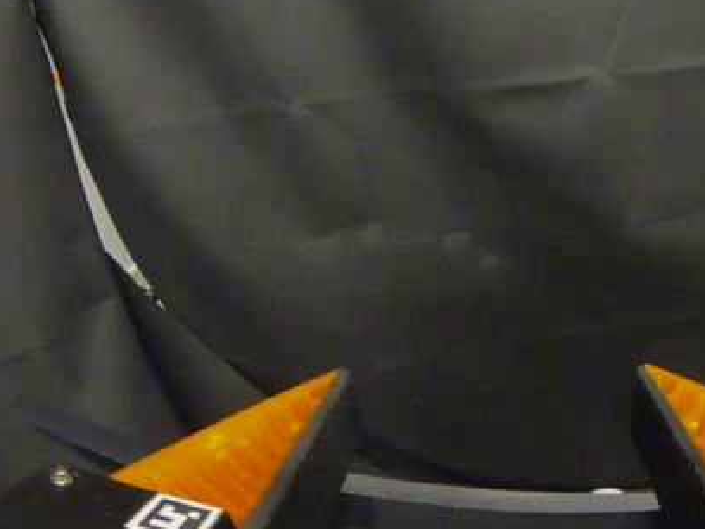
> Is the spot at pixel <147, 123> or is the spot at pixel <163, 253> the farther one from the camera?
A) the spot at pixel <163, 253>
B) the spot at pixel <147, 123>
A)
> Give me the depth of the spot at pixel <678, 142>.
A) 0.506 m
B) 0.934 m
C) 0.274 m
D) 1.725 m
A)
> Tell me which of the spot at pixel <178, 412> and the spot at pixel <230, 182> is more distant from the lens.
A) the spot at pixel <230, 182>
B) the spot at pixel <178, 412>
B)
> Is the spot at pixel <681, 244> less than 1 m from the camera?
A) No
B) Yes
B)
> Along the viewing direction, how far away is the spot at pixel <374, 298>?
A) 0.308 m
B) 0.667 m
B)
